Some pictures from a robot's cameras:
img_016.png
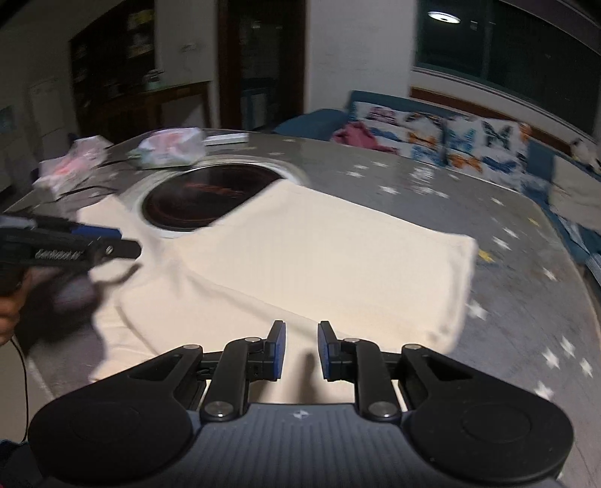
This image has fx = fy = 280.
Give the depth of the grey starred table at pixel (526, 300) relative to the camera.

23.2 centimetres

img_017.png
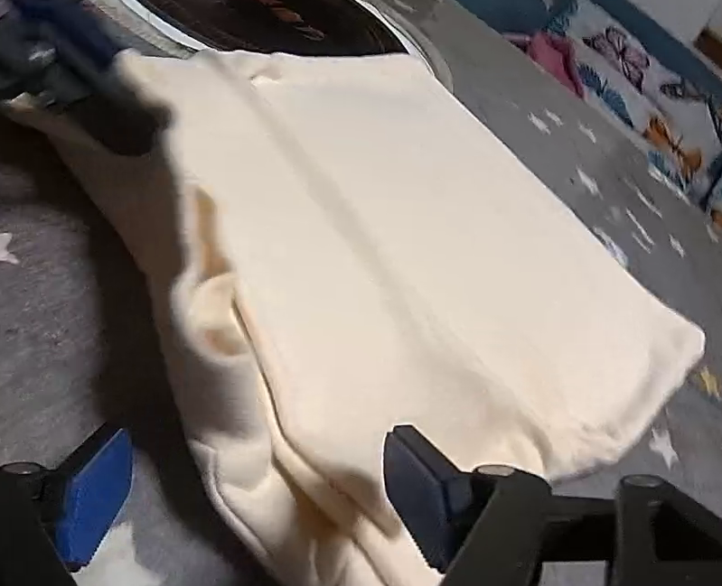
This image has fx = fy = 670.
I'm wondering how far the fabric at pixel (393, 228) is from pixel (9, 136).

16.6 centimetres

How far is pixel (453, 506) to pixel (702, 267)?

51.0 centimetres

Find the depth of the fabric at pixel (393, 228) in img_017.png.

29.5 centimetres

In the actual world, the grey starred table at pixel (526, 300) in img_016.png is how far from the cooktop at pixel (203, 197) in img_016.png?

45.1 centimetres

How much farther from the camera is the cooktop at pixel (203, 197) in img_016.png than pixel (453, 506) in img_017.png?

29.8 centimetres

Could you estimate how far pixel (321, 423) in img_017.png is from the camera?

18.2 centimetres

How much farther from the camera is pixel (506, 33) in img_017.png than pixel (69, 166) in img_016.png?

121.7 centimetres

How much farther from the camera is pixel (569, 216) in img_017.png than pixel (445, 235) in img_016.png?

10.9 centimetres

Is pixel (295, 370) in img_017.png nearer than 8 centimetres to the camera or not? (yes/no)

No

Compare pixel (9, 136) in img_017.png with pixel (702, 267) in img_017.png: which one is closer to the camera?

Pixel (9, 136) in img_017.png

